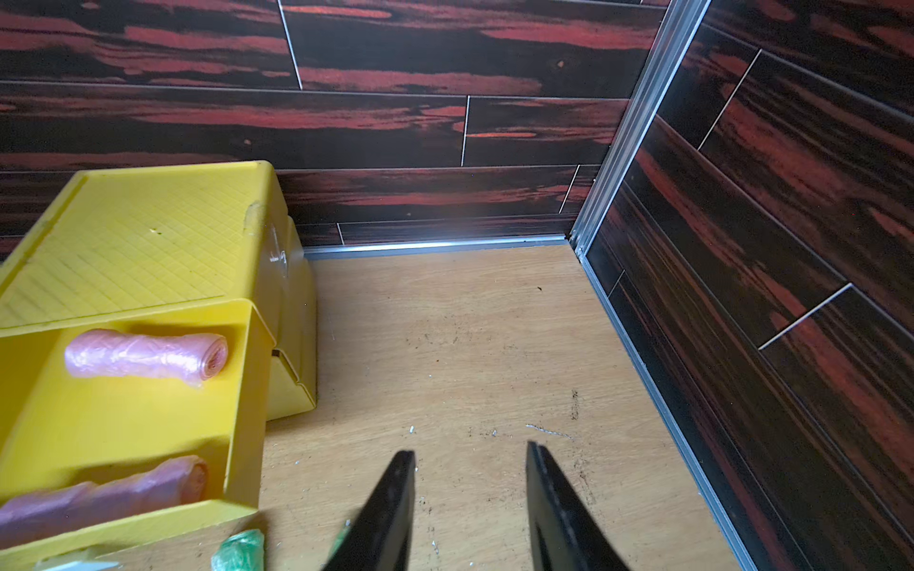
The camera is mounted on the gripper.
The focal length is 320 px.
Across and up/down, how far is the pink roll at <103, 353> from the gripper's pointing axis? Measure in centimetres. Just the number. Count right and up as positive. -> [-28.8, -7.2]
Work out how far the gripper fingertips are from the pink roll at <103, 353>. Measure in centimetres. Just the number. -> 32.7
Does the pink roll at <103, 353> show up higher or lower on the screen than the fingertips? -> higher
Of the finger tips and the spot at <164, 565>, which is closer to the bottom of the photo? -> the spot at <164, 565>
